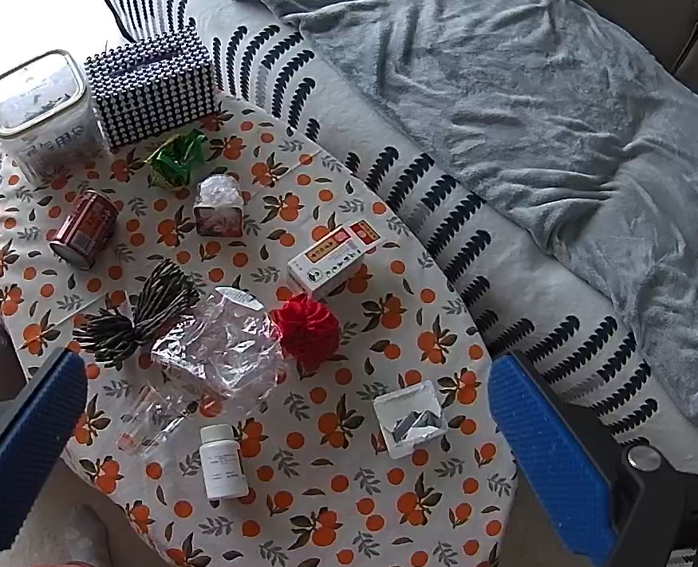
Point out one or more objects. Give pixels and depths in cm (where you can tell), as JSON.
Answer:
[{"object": "orange-print counter", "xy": [329, 534], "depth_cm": 51.4}, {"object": "crumpled clear plastic wrapper", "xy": [225, 351]}]

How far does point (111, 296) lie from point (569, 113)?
805mm

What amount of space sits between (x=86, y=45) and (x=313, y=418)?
1.50 meters

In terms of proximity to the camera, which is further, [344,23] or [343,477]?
[344,23]

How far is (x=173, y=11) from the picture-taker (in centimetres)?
89.4

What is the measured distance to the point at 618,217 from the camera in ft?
2.36

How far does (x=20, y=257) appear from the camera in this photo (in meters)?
0.58

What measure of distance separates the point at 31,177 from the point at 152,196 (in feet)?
0.64

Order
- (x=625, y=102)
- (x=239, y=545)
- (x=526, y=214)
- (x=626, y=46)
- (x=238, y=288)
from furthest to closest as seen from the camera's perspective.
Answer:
(x=626, y=46) → (x=625, y=102) → (x=526, y=214) → (x=238, y=288) → (x=239, y=545)

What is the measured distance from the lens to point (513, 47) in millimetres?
825

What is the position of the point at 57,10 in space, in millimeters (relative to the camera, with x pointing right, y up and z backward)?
(-1097, 1021, -1415)

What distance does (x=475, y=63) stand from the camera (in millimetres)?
786

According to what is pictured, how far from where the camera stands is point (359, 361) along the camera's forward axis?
23.80 inches

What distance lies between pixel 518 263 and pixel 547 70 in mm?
413

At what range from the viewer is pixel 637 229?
0.71 meters

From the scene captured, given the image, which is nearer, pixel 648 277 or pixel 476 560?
pixel 476 560

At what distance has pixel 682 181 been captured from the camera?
76.7cm

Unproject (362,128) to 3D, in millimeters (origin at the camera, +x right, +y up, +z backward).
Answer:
(24, 242, -747)
